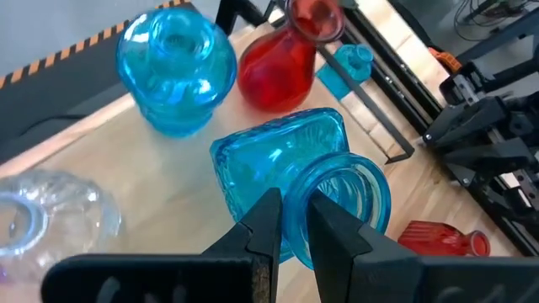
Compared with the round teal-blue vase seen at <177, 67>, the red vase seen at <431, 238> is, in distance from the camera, farther.
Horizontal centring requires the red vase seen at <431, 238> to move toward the left.
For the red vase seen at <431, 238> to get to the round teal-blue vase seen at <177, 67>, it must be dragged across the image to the left.
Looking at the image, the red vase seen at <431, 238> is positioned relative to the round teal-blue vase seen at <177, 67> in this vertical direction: down.
